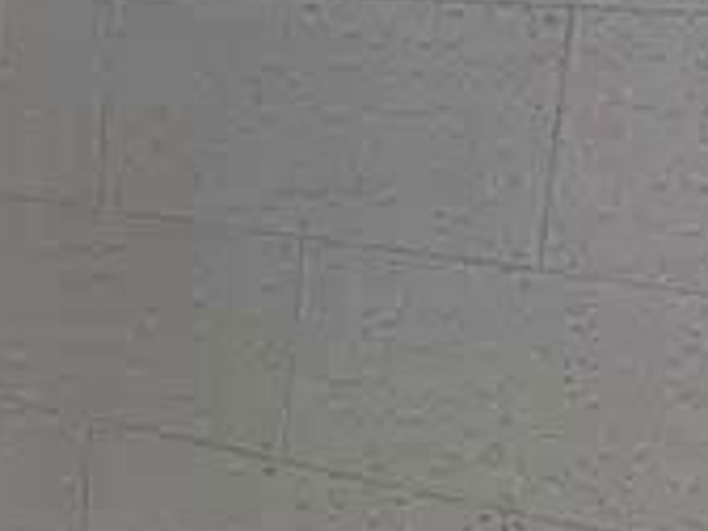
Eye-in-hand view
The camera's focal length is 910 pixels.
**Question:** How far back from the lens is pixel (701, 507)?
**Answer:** Somewhere near 103 centimeters.

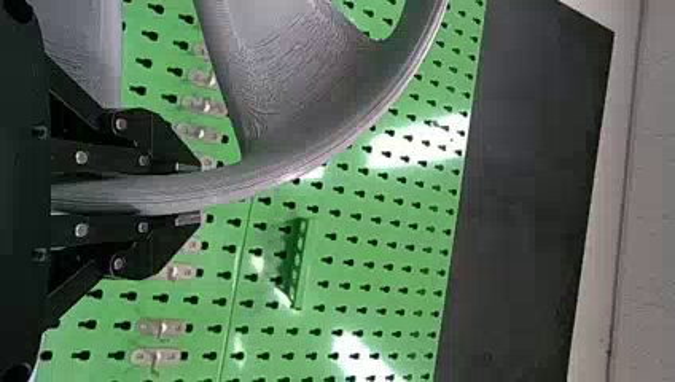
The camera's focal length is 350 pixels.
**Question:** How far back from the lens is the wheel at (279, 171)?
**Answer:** Somewhere near 13 centimeters.

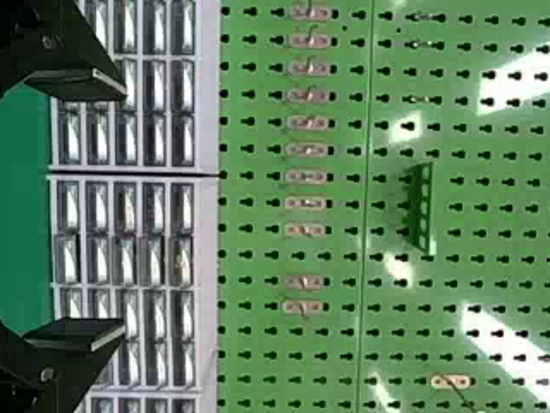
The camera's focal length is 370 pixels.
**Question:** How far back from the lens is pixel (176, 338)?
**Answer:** Somewhere near 57 centimeters.

